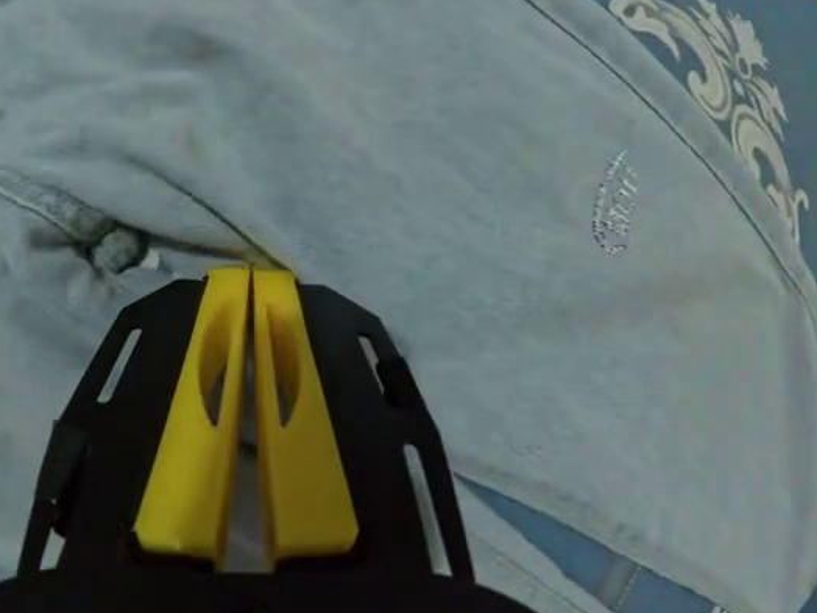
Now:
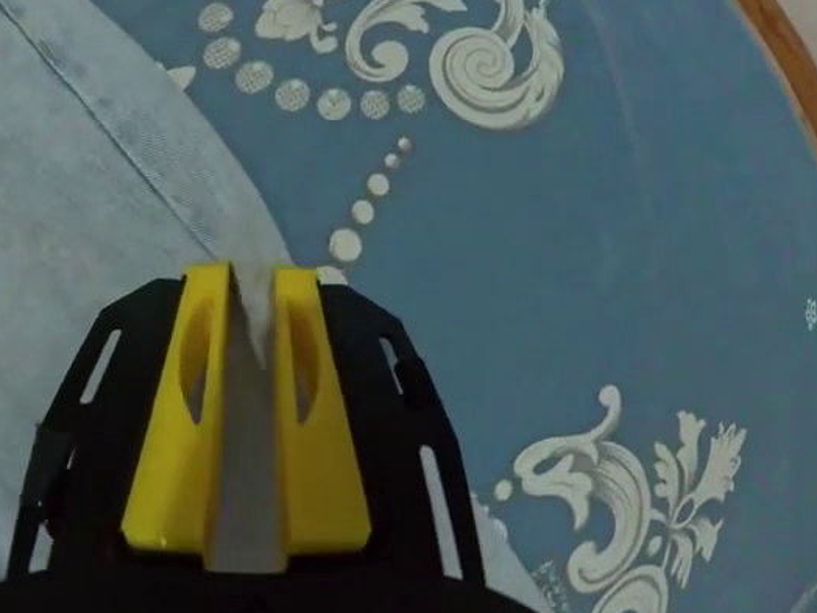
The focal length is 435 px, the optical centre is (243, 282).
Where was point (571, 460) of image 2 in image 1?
[643, 10]
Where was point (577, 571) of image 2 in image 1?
[700, 96]
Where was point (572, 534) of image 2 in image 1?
[678, 64]
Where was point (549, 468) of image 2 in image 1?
[633, 14]
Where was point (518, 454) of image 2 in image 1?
[609, 1]
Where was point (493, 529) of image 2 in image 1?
[625, 45]
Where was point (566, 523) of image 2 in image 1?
[668, 54]
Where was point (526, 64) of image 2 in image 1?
out of view
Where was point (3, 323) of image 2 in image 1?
out of view
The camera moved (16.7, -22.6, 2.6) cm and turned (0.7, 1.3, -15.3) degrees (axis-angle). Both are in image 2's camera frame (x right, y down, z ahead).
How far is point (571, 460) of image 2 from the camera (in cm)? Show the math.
Match in image 1: (643, 10)
Lens distortion: too large to triangulate
Depth by eye ≈ 19.8 cm
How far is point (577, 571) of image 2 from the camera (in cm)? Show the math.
Match in image 1: (700, 96)
Lens distortion: too large to triangulate
Depth by eye ≈ 18.9 cm
